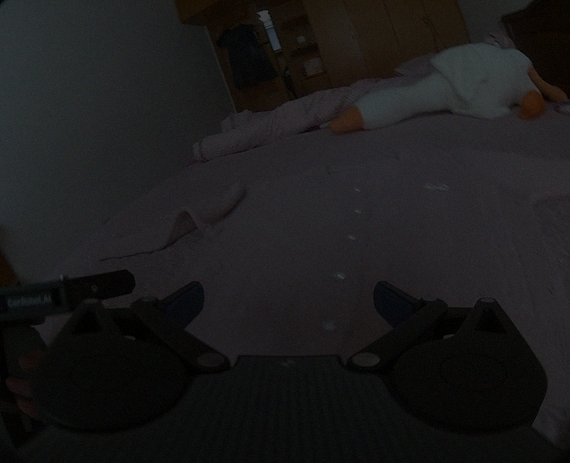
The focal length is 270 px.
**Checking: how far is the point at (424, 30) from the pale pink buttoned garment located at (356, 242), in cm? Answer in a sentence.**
Going straight from the point at (424, 30) to the pale pink buttoned garment located at (356, 242) covers 289 centimeters.

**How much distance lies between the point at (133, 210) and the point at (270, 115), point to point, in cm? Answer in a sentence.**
The point at (133, 210) and the point at (270, 115) are 67 centimeters apart.

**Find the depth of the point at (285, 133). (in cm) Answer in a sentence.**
Seen from the camera, the point at (285, 133) lies at a depth of 106 centimeters.

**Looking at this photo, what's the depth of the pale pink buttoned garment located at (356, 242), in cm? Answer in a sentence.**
The pale pink buttoned garment located at (356, 242) appears at a camera distance of 29 centimeters.

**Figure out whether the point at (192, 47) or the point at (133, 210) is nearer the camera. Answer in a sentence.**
The nearer to the camera, of the point at (133, 210) and the point at (192, 47), is the point at (133, 210).

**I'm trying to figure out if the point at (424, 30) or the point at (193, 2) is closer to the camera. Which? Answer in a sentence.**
Of the point at (424, 30) and the point at (193, 2), the lower depth value goes to the point at (424, 30).

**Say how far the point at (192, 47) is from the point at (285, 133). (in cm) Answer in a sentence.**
The point at (192, 47) and the point at (285, 133) sit about 288 centimeters from each other.

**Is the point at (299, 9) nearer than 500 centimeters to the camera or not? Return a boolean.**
True

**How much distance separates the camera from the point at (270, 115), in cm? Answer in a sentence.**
The camera sees the point at (270, 115) at a depth of 107 centimeters.

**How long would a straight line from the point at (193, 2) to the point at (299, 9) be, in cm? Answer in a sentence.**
Between the point at (193, 2) and the point at (299, 9), the distance is 138 centimeters.

